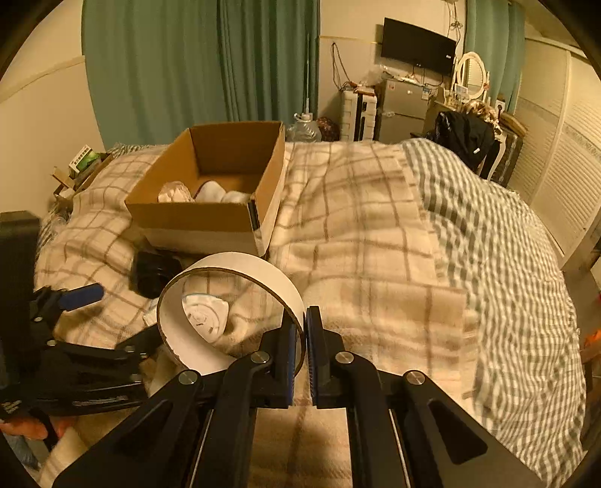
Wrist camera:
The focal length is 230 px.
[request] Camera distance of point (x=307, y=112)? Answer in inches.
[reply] 78 inches
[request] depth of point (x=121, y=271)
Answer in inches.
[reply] 10 inches
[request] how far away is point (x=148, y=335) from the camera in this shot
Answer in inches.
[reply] 5 inches
